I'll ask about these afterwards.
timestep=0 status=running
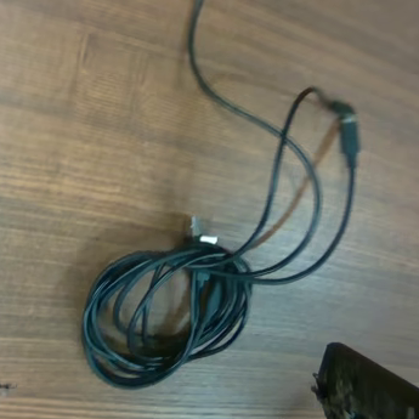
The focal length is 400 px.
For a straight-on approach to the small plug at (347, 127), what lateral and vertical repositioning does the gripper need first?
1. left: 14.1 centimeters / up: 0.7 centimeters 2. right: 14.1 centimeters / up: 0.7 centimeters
2
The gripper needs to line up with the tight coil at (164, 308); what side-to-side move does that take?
right: 0.8 centimeters
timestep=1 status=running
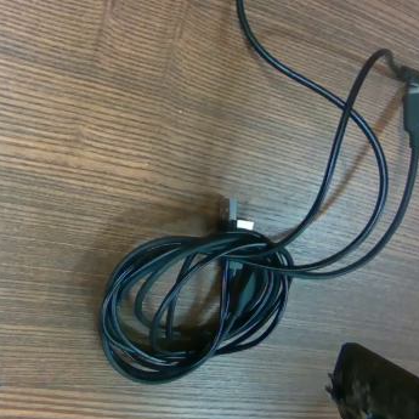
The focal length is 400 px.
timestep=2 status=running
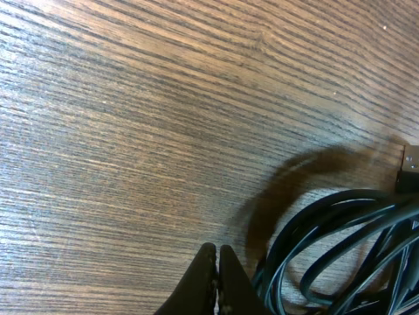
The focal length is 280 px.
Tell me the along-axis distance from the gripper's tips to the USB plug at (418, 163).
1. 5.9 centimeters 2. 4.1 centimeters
2
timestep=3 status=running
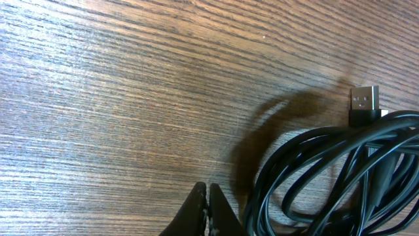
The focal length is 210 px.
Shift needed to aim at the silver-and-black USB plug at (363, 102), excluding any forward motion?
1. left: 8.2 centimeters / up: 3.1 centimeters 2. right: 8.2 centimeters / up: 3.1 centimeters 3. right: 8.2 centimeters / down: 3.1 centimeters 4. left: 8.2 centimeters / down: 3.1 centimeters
2
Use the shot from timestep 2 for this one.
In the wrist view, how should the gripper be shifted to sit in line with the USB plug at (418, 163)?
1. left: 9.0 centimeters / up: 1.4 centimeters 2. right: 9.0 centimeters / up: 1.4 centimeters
2
